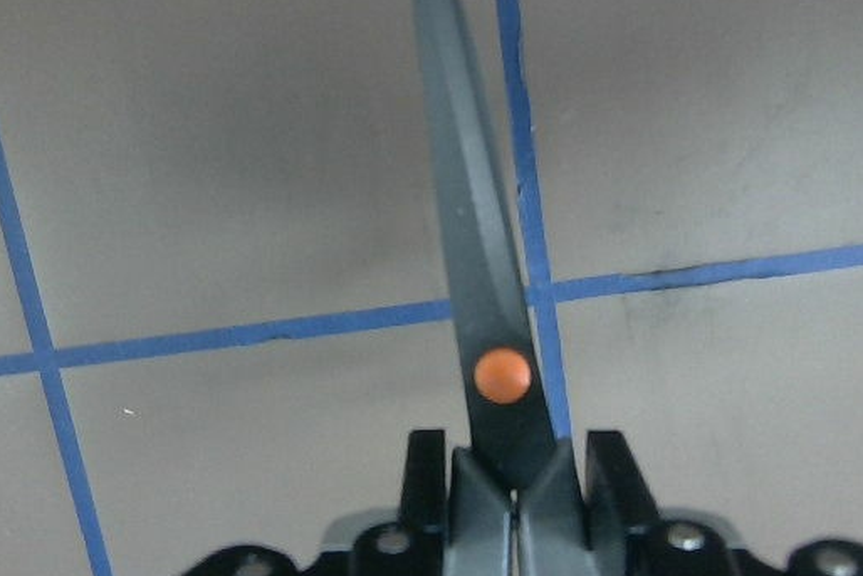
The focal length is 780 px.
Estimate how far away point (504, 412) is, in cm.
14.1
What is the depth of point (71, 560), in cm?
40.0
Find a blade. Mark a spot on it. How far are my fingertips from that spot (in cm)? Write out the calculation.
Where the fingertips would meet: pixel (514, 539), depth ≈ 16.0 cm
Blade: pixel (511, 434), depth ≈ 14.2 cm
Ahead = object depth − fingertip depth = 14.2 − 16.0 = -1.8 cm
Right of the fingertips ≈ -0.2 cm
Down from the fingertips ≈ -2.6 cm
Distance = √(ahead² + right² + down²) = √((-1.8)² + (-0.2)² + (-2.6)²) = 3.2 cm
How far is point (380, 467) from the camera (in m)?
0.376
